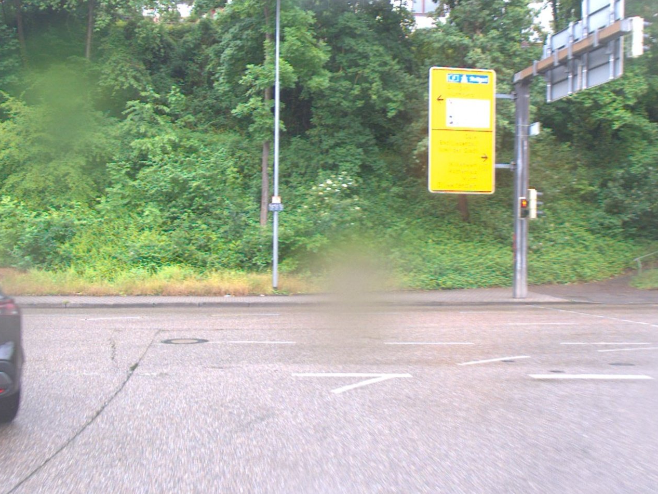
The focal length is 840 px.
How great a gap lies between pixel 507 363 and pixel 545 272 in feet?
61.1

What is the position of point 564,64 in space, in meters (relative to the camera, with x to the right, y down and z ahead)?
(6.36, -4.70, 22.40)

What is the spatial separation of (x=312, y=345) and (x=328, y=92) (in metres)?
17.9

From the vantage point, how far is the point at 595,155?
35.3m

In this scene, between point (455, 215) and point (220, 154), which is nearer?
point (220, 154)

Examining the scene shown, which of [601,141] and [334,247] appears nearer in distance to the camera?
[334,247]

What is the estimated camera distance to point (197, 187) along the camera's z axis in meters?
28.8

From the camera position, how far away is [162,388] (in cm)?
942

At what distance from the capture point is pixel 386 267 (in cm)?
2822

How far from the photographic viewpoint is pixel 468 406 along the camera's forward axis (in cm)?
838

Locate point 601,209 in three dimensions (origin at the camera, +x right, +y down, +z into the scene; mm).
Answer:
(10671, -1379, 32441)

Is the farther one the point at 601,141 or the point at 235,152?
the point at 601,141

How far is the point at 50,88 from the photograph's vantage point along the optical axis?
3570cm

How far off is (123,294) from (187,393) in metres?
15.9

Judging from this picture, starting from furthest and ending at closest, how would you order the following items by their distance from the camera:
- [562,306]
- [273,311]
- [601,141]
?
1. [601,141]
2. [562,306]
3. [273,311]

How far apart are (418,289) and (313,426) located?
1969cm

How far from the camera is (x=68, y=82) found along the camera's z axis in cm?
3580

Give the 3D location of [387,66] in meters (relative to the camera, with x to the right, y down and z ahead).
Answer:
(2.11, -6.22, 30.26)

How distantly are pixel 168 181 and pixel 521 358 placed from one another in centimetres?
1939

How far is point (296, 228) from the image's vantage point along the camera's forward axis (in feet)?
90.1

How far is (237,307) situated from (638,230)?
1796cm

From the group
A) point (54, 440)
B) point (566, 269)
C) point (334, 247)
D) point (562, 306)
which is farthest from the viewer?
point (566, 269)

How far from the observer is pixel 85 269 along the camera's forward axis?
2701 cm
